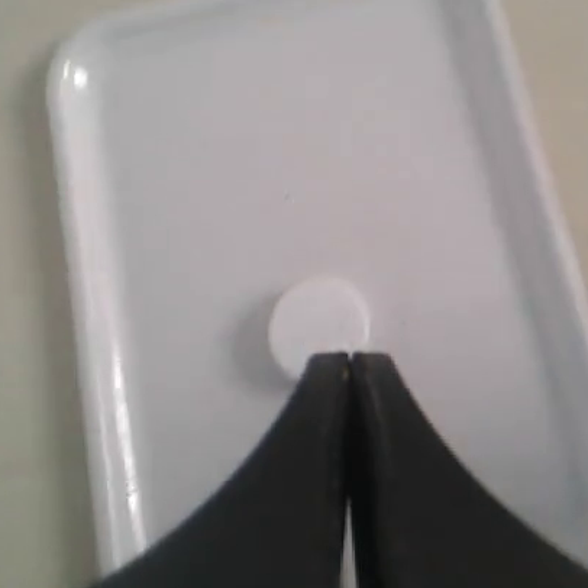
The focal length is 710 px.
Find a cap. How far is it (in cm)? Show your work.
Position in the image: (319, 325)
Edges: (269, 342), (365, 303)
Size in pixels = √((365 − 269)² + (342 − 303)²) = 104 px
Real size ≈ 4.2 cm
Depth = focal length × real size / size in pixels = 710 × 4.2 / 104 = 28.7 cm
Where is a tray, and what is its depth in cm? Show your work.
Position in the image: (252, 119)
Edges: (72, 306), (573, 250)
Size in pixels = √((573 − 72)² + (306 − 250)²) = 504 px
Real size ≈ 20.2 cm
Depth = focal length × real size / size in pixels = 710 × 20.2 / 504 = 28.5 cm
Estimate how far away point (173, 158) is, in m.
0.30
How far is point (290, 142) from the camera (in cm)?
30.2
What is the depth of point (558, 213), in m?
0.29
